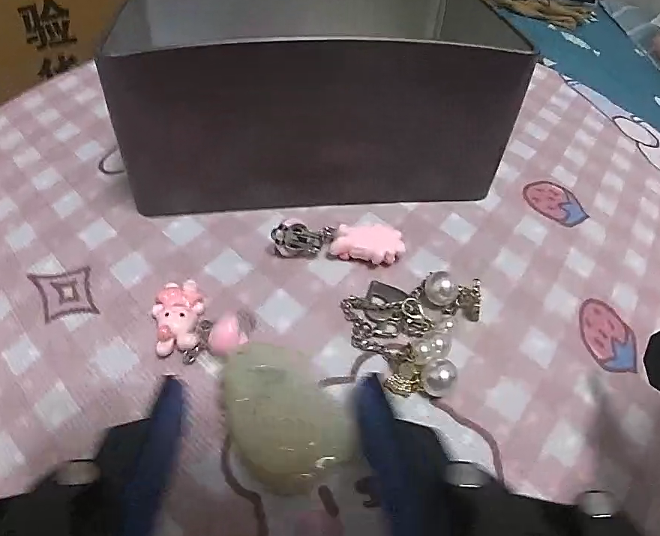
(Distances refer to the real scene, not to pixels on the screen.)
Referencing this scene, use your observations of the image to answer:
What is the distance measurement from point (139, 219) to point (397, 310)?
0.100 m

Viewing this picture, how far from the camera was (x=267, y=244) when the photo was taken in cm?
16.1

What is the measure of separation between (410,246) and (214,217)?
7.2 cm

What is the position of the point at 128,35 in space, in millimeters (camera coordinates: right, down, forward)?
(-72, -87, 145)

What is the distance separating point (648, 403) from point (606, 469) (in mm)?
34

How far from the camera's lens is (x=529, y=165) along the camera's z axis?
0.204 m

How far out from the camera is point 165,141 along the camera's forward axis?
139 mm

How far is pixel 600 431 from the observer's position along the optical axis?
127 millimetres

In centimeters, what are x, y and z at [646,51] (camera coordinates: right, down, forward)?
(106.4, -69.9, 114.0)

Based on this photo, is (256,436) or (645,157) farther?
(645,157)

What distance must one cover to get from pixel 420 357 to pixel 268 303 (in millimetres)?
50

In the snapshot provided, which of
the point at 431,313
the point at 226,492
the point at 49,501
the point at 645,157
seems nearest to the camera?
the point at 49,501

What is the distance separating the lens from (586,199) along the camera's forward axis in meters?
0.195

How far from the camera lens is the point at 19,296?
5.41 inches

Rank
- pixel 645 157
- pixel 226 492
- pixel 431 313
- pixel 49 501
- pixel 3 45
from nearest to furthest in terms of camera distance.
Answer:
1. pixel 49 501
2. pixel 226 492
3. pixel 431 313
4. pixel 645 157
5. pixel 3 45

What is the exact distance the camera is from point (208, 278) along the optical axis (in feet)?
0.493

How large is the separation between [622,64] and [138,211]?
4.496 feet

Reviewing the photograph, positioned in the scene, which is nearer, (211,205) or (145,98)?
(145,98)

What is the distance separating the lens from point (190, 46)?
0.375 ft

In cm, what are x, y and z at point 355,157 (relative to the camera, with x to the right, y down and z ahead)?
(0.9, -3.8, 15.7)

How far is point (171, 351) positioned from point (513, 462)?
4.24 inches

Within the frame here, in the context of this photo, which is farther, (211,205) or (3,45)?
(3,45)

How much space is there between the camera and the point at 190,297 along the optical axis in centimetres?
14.2
